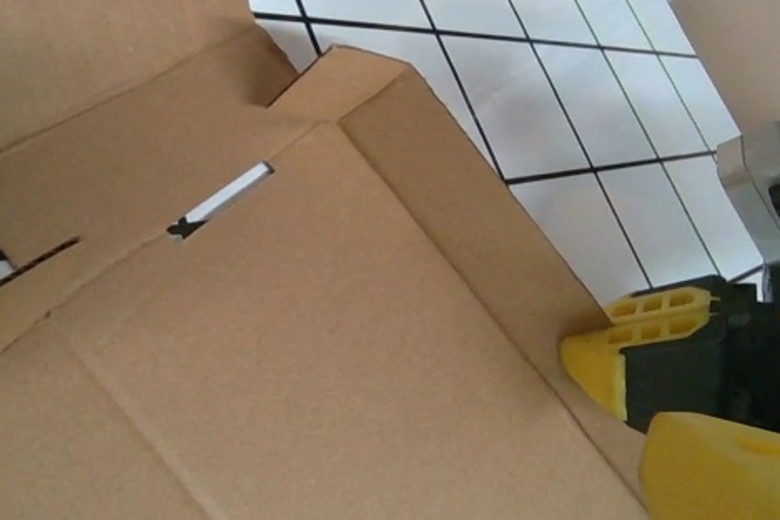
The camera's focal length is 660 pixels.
How far away along the pointing direction is the cardboard at (305, 399) from the gripper fingertips?
~11.4 centimetres.
